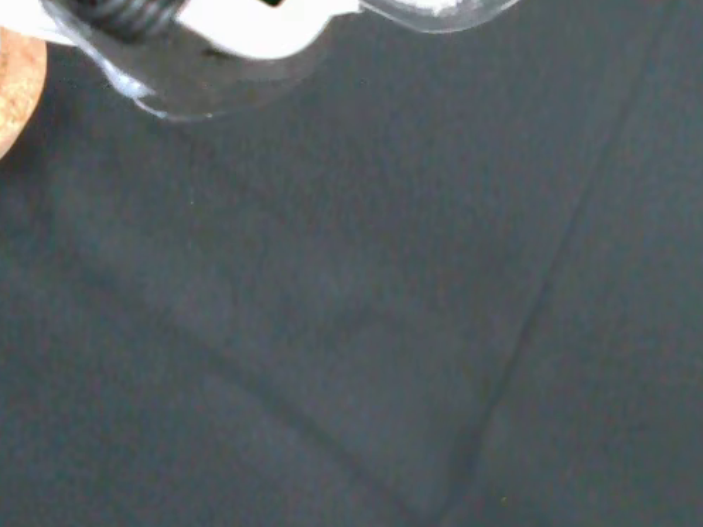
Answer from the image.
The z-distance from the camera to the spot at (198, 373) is 308 mm.
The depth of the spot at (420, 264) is 370 mm.
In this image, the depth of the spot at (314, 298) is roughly 339 mm.
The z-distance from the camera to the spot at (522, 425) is 383 mm.
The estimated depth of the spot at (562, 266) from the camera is 415 mm.
